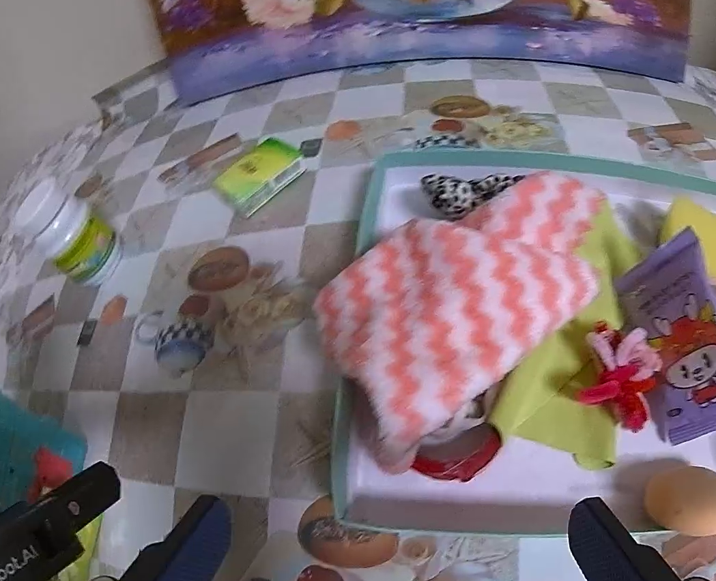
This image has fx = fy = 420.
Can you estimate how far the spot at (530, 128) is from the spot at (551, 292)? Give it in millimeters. 212 millimeters.
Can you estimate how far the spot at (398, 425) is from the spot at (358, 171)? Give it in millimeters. 225 millimeters.
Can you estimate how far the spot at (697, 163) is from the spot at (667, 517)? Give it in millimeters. 309 millimeters.
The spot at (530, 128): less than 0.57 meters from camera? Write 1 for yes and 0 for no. 1
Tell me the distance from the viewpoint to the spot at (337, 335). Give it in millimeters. 195 millimeters.
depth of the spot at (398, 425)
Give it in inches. 5.8 inches.
